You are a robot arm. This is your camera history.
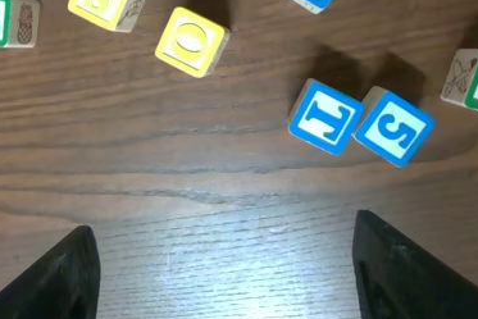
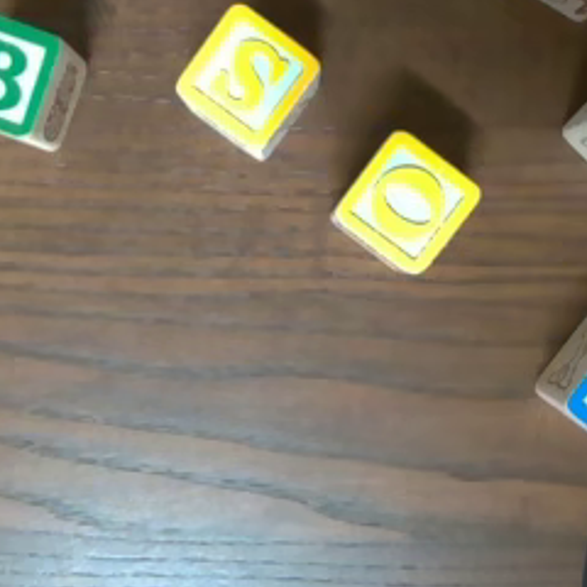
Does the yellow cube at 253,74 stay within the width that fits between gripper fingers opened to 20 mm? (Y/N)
N
